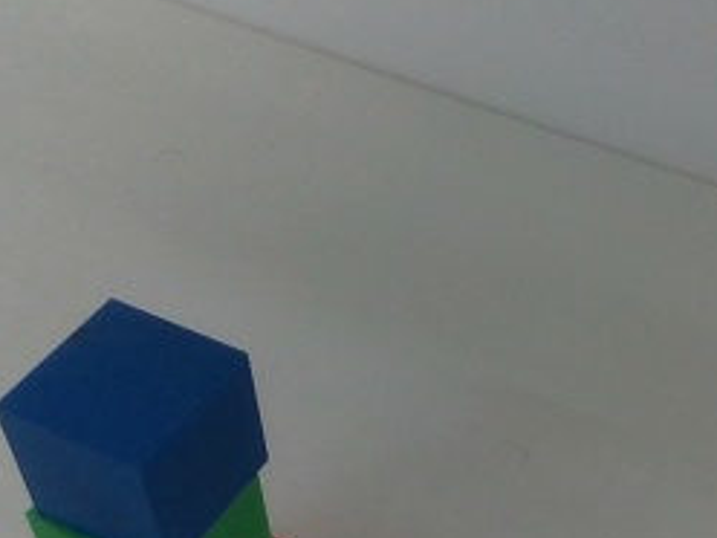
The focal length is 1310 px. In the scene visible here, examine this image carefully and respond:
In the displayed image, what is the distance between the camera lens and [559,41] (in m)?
0.679

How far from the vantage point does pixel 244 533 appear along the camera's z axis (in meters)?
0.436

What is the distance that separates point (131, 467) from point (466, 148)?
0.362m

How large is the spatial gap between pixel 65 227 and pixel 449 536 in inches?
10.41

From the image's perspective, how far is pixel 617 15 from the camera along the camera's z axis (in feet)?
2.126

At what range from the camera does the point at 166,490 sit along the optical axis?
391 mm

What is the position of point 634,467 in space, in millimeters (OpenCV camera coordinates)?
(115, 83, 539)

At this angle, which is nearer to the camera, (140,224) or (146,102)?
(140,224)

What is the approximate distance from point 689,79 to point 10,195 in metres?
0.345

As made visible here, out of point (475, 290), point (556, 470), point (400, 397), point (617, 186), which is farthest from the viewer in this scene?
point (617, 186)

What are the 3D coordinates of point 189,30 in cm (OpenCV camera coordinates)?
(-9.6, -13.7, 78.9)

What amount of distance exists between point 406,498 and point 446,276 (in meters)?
0.132

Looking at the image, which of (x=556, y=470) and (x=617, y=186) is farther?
(x=617, y=186)

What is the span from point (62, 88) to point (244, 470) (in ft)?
1.278

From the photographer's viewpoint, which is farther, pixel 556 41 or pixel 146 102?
pixel 146 102

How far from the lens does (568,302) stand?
2.008ft

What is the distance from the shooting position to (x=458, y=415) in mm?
566

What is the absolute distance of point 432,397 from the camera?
1.888 ft

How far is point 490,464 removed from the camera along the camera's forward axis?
547mm

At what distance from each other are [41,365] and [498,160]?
338 mm

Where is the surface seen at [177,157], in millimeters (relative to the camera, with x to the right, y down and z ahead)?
(-92, -57, 707)

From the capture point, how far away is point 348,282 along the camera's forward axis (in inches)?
24.85

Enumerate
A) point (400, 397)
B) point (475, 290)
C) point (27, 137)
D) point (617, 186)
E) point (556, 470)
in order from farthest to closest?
point (27, 137)
point (617, 186)
point (475, 290)
point (400, 397)
point (556, 470)
